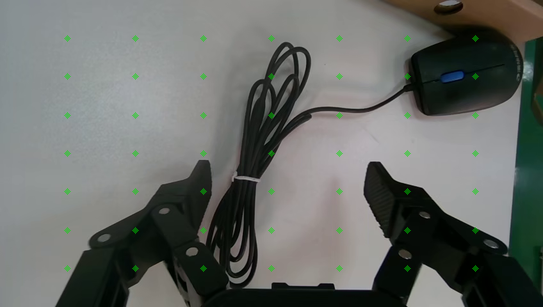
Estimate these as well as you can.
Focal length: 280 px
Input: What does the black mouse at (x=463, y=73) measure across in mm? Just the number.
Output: 56
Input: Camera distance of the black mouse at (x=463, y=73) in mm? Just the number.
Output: 201
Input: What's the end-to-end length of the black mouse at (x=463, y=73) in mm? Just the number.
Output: 81
